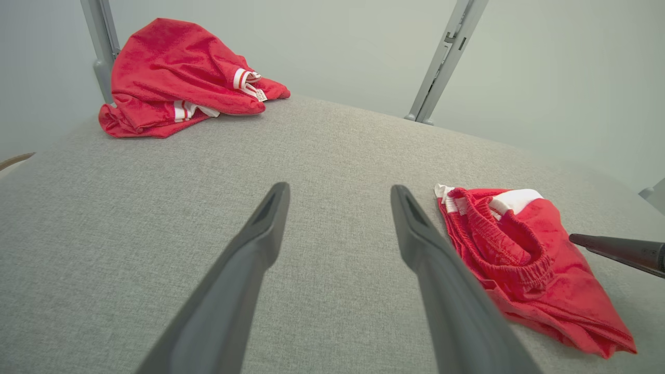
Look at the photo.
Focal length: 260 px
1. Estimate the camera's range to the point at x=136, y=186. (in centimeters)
24.9 cm, roughly.
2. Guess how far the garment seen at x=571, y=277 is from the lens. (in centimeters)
Approximately 23.2 cm.
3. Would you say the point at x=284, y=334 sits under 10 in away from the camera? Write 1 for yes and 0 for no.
1
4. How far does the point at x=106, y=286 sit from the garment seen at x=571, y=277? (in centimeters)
Around 40.6 cm.
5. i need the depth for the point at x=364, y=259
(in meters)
Close to 0.241 m.
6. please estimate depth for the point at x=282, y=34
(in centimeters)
About 72.4 cm.
